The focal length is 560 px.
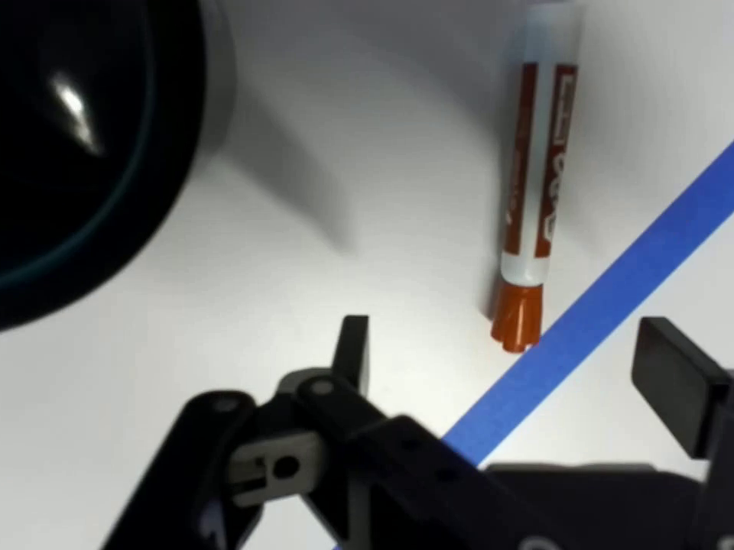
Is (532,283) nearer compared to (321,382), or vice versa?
(321,382)

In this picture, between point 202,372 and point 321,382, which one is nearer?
point 321,382

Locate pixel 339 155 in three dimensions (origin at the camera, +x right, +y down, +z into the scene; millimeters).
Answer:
(-9, -40, 188)

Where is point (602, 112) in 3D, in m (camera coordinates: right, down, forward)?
(0.083, -0.057, 0.193)

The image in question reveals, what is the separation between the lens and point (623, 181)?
0.203 metres

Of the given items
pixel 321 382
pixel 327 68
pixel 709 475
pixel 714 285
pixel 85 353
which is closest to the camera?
pixel 709 475

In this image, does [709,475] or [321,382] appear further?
[321,382]

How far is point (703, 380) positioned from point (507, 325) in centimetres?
9.1

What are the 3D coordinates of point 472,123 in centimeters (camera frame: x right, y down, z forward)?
(3.6, -5.2, 19.0)

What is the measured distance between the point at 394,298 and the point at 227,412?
0.351 feet

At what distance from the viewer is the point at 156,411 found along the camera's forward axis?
21.0 centimetres

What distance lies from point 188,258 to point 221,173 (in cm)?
3.1

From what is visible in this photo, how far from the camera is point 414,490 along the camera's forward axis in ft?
0.270

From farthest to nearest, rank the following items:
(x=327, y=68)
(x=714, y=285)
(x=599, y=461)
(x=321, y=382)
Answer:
(x=599, y=461) > (x=714, y=285) > (x=327, y=68) > (x=321, y=382)

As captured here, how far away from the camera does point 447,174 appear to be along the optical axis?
19.4cm

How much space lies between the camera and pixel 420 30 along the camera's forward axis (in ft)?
0.584

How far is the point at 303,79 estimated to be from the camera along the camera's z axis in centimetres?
17.9

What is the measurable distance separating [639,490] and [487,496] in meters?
0.030

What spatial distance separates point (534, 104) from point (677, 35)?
0.056 meters

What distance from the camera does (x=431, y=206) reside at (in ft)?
0.648

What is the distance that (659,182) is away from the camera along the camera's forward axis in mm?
205

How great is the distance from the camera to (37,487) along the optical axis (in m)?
0.215
